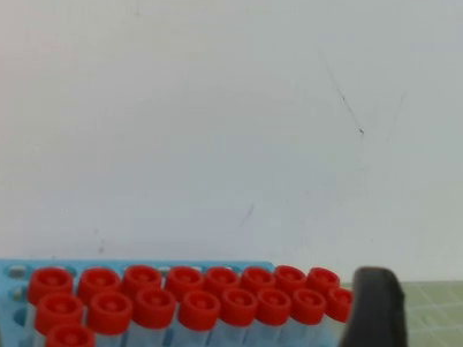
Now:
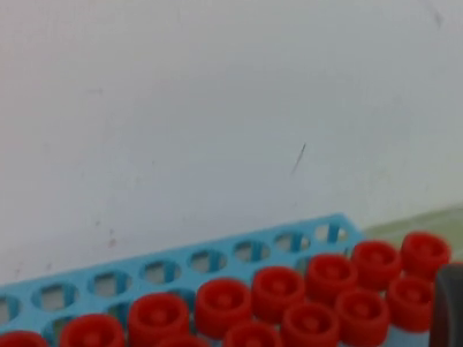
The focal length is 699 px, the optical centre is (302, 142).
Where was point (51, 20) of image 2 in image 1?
[107, 81]
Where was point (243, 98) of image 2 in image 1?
[217, 159]
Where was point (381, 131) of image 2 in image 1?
[309, 206]
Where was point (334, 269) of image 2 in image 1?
[260, 276]
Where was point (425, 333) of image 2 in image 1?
[313, 325]
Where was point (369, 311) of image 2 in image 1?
[278, 301]
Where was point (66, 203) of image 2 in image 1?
[80, 208]
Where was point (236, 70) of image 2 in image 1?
[217, 139]
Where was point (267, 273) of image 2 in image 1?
[216, 270]
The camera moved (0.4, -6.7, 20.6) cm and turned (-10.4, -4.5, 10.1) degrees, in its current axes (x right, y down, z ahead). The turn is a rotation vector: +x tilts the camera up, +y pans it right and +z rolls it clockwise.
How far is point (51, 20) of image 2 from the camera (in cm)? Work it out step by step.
In image 1: (107, 81)
Lens distortion: small
With the camera's turn undone = (107, 81) rotated by (10.4, 4.5, -10.1) degrees = (141, -16)
Disparity in x = 141 - 51 = 90 px
Pixels from centre = 141 - 302 = -161 px
Depth = (focal length * move right - pixels from centre * move ahead) / disparity = (699 * 0.4 - (-161) * 20.6) / 90 = (279.6 - (-3316.6)) / 90 = 3596.2 / 90 = 40.0 cm
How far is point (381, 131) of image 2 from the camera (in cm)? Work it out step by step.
In image 1: (309, 206)
Lens distortion: small
With the camera's turn undone = (309, 206) rotated by (10.4, 4.5, -10.1) degrees = (364, 72)
Disparity in y = 72 - 131 = -59 px
Pixels from centre = 72 - 142 = -70 px
Depth = (focal length * move down - pixels from centre * move ahead) / disparity = (699 * (-6.7) - (-70) * 20.6) / (-59) = (-4683.3 - (-1442)) / (-59) = -3241.3 / (-59) = 54.9 cm
